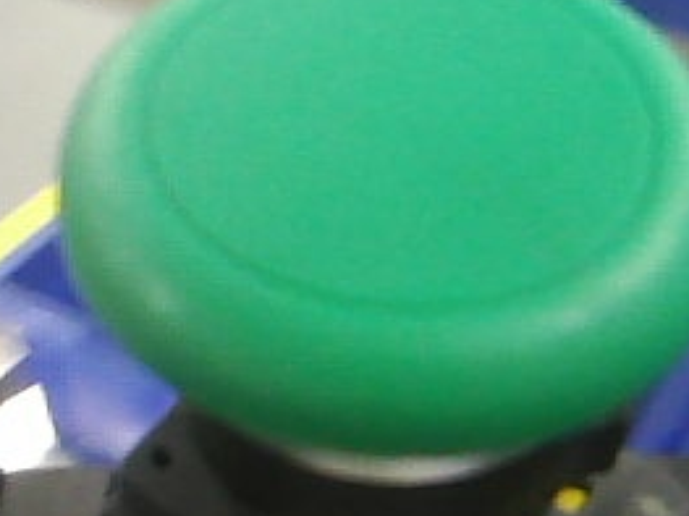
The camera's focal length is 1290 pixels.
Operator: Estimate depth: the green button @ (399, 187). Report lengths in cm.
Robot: Somewhere near 9.2 centimetres.
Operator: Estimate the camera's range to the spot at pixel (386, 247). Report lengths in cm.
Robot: 8.9 centimetres.
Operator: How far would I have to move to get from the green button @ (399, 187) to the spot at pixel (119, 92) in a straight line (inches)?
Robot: The distance is about 0.9 inches.
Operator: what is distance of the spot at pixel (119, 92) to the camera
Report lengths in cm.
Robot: Close to 9.7 centimetres.
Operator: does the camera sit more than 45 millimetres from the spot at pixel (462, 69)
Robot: yes
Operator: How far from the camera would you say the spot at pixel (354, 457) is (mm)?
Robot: Depth: 89 millimetres.
